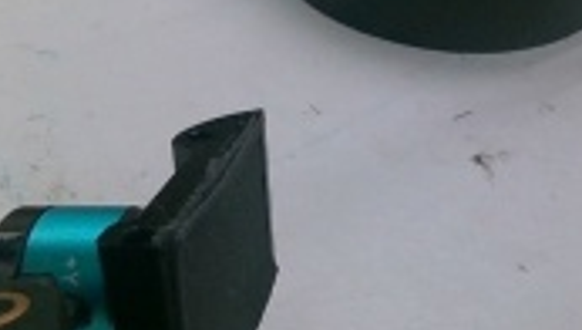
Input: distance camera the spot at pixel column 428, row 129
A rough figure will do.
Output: 24 cm.
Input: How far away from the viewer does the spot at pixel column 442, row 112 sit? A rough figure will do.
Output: 25 cm.
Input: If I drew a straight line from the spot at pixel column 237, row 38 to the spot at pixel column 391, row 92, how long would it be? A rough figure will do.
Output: 6 cm.
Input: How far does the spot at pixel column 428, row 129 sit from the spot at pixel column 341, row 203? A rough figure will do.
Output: 5 cm.
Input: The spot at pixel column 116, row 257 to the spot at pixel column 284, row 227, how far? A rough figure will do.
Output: 14 cm.
